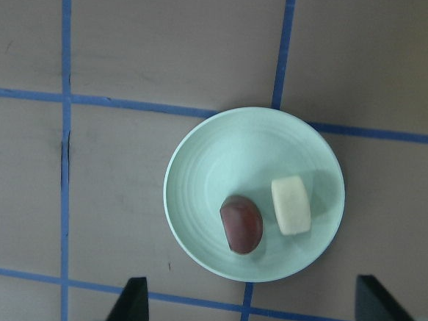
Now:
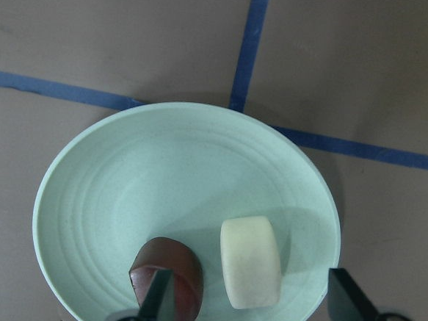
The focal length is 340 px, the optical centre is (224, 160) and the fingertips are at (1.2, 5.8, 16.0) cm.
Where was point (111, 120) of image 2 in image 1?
[207, 121]
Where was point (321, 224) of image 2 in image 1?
[332, 179]
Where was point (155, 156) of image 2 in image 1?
[229, 144]
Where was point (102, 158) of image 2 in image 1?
[200, 146]
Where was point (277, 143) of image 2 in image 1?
[301, 128]
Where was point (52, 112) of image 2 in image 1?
[173, 122]
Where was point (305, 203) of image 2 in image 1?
[321, 166]
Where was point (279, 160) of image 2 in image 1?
[303, 140]
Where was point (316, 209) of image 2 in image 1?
[328, 170]
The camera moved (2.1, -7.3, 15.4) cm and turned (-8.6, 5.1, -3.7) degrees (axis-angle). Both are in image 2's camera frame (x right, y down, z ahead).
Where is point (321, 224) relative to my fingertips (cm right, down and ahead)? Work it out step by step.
Match in image 1: (332, 179)
Lens distortion: small
Corrected for the turn = (332, 179) rotated by (8.6, -5.1, 3.7) degrees = (300, 134)
Parallax in y = 134 - 224 = -90 px
Pixels from centre = 134 - 160 = -26 px
Depth = (focal length * move down - pixels from centre * move ahead) / parallax = (340 * (-7.3) - (-26) * 15.4) / (-90) = (-2482 - (-400.4)) / (-90) = -2081.6 / (-90) = 23.1 cm
Right of the camera = (x - centre x) * depth / focal length = (321 - 224) * 23.1 / 340 = 6.6 cm
Down from the camera = (y - centre y) * depth / focal length = (224 - 160) * 23.1 / 340 = 4.3 cm
Offset = (right, down, depth) - fingertips = (6.6, 4.3, 23.1) - (1.2, 5.8, 16.0) = (5.4, -1.5, 7.1) cm
Is that point where the fingertips would close? no
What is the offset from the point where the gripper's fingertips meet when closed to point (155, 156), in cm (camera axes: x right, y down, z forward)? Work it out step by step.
Match in image 1: (229, 144)
Lens distortion: small
Corrected for the turn = (229, 144) rotated by (8.6, -5.1, 3.7) degrees = (201, 91)
Parallax in y = 91 - 156 = -65 px
Pixels from centre = 91 - 160 = -69 px
Depth = (focal length * move down - pixels from centre * move ahead) / parallax = (340 * (-7.3) - (-69) * 15.4) / (-65) = (-2482 - (-1062.6)) / (-65) = -1419.4 / (-65) = 21.8 cm
Right of the camera = (x - centre x) * depth / focal length = (155 - 224) * 21.8 / 340 = -4.4 cm
Down from the camera = (y - centre y) * depth / focal length = (156 - 160) * 21.8 / 340 = -0.3 cm
Offset = (right, down, depth) - fingertips = (-4.4, -0.3, 21.8) - (1.2, 5.8, 16.0) = (-5.6, -6.1, 5.8) cm
Is that point where the fingertips would close? no
